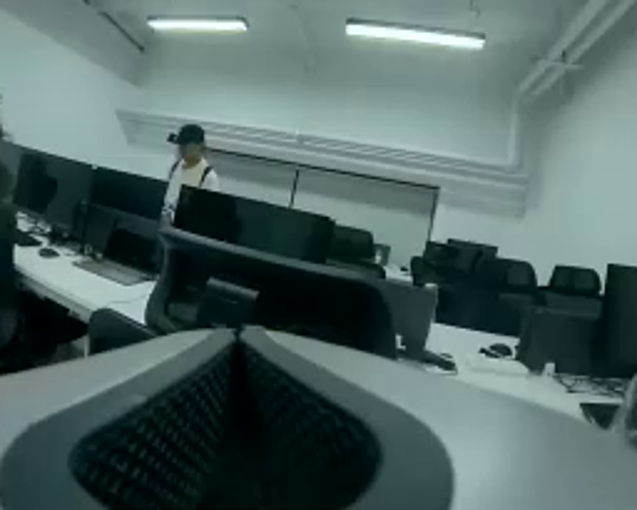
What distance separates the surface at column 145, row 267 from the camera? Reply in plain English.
Seen from the camera, the surface at column 145, row 267 lies at a depth of 1813 millimetres.
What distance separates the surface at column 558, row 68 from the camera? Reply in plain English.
Seen from the camera, the surface at column 558, row 68 lies at a depth of 2948 millimetres.
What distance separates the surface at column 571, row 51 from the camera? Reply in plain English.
Seen from the camera, the surface at column 571, row 51 lies at a depth of 2653 millimetres.
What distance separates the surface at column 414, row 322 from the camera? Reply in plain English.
Seen from the camera, the surface at column 414, row 322 lies at a depth of 1589 millimetres.
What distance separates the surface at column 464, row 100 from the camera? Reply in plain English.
Seen from the camera, the surface at column 464, row 100 lies at a depth of 4106 millimetres.
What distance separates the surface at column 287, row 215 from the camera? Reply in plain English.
Seen from the camera, the surface at column 287, row 215 lies at a depth of 1464 millimetres.
